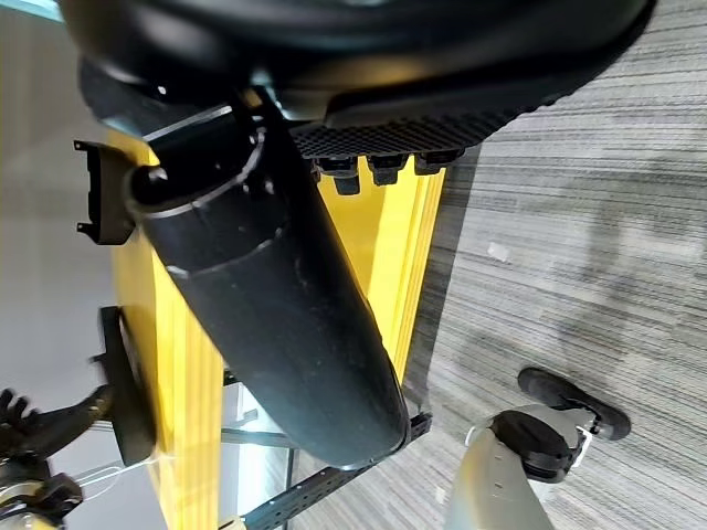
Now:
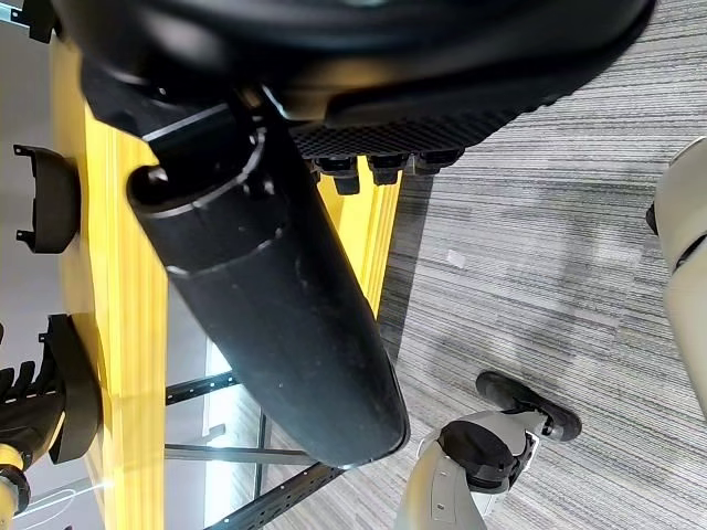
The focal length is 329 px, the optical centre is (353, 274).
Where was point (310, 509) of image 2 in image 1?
[342, 495]
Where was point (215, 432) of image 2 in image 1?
[249, 416]
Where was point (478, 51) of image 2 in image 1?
on the gripper
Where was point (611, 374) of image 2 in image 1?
[665, 373]
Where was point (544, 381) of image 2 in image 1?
[591, 379]
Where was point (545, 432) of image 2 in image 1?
[592, 430]
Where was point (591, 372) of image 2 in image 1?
[644, 371]
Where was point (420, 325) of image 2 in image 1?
[458, 318]
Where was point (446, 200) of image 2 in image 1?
[490, 191]
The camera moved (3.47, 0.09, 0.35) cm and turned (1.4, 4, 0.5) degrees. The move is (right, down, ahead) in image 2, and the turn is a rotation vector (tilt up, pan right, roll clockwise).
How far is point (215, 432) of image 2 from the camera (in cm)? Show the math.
In image 1: (249, 416)
Lens distortion: small
Without the rotation = (249, 416) rotated by (-1.4, -4, -0.5) degrees = (223, 430)
Shift in x = 223 − 215 = 8 px, too small to triangulate
Depth by eye ≈ 139.1 cm
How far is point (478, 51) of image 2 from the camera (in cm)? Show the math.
In image 1: it moves with the camera, so can't triangulate
Depth by eye ≈ 4.5 cm
